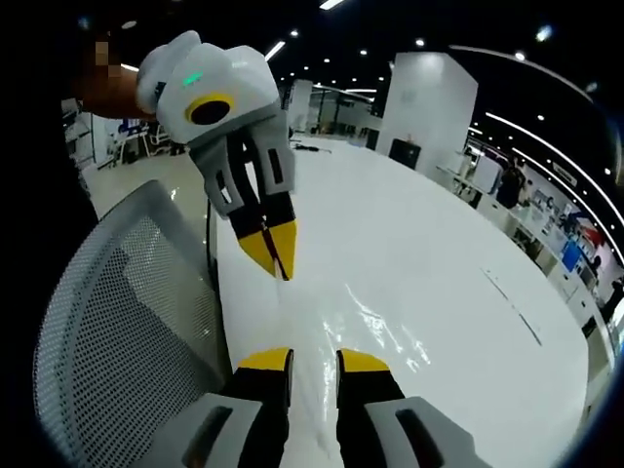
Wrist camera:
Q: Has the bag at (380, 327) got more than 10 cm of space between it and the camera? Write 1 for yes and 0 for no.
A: 1
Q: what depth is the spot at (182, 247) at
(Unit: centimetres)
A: The camera is 27.5 cm from the spot at (182, 247).
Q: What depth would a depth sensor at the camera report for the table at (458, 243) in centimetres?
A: About 50.8 cm from the camera.
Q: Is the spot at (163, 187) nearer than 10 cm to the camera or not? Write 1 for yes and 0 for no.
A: 0
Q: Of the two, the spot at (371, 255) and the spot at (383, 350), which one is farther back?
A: Farther: the spot at (371, 255)
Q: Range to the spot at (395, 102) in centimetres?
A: The spot at (395, 102) sits about 203.3 cm away.
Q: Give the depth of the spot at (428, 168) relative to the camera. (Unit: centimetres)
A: The camera is 203.7 cm from the spot at (428, 168).
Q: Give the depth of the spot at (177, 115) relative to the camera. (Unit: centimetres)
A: Roughly 8.0 cm from the viewpoint.
